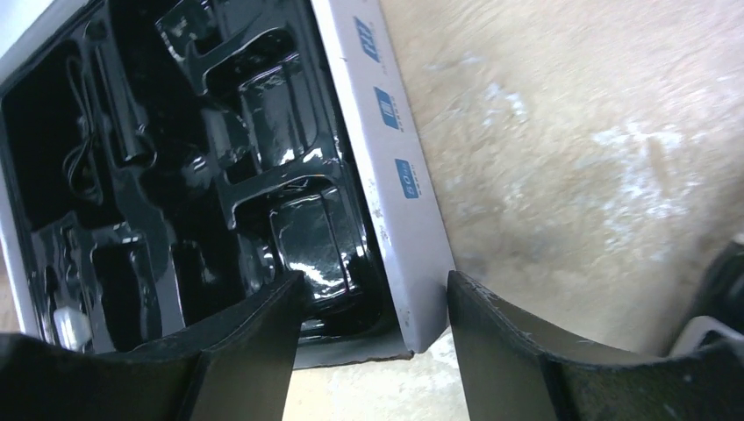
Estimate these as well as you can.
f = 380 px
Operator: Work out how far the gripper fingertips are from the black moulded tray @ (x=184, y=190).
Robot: Approximately 11.3 cm.
